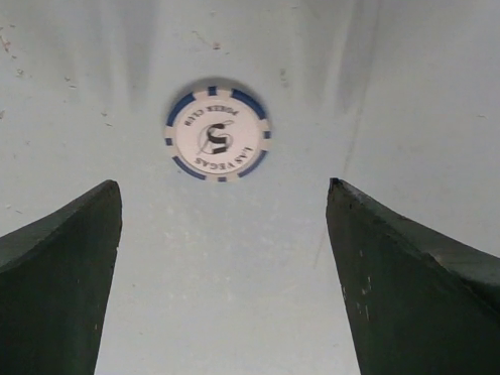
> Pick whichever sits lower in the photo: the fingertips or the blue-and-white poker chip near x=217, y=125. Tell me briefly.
The fingertips are lower in the photo.
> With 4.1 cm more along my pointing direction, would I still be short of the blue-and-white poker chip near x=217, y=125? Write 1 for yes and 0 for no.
0
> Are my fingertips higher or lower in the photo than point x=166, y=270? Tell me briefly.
In the photo, the fingertips appear higher than point x=166, y=270.
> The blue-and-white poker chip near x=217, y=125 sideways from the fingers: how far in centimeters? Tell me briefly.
My estimate is 0.3 cm to the left.
